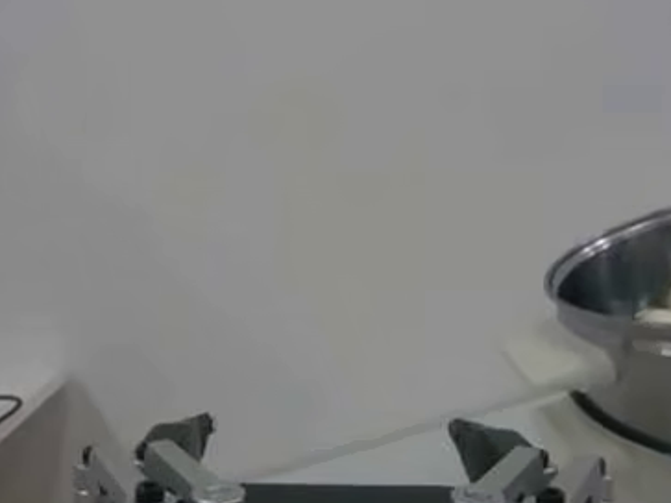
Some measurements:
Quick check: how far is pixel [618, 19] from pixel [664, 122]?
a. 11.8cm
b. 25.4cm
a. 11.8cm
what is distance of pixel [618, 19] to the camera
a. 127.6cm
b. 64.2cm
b. 64.2cm
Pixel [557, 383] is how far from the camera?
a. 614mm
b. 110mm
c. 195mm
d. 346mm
d. 346mm
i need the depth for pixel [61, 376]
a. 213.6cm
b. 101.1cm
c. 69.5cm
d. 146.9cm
c. 69.5cm
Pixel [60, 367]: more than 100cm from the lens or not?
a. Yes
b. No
b. No
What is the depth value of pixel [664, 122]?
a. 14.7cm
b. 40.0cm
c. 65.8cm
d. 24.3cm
c. 65.8cm
